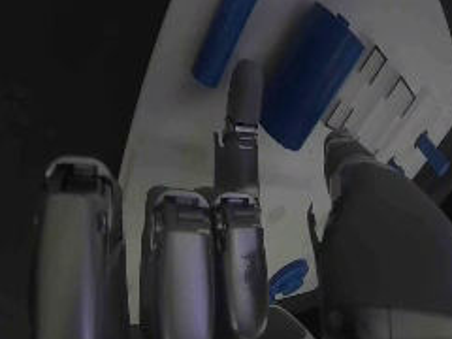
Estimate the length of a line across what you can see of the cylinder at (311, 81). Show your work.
True size ≈ 3.3 cm
Opposite edges: (277, 58), (334, 96)
Apparent size = √((334 - 277)² + (96 - 58)²) = 69 px
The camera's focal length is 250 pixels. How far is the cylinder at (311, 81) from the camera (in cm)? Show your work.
Distance = focal length · true size / apparent size = 250 · 3.3 / 69 = 12.0 cm
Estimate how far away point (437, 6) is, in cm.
16.9
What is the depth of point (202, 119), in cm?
14.0
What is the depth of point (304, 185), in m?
0.213
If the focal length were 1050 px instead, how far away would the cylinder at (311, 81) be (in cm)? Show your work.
Distance = focal length · true size / apparent size = 1050 · 3.3 / 69 = 50.2 cm
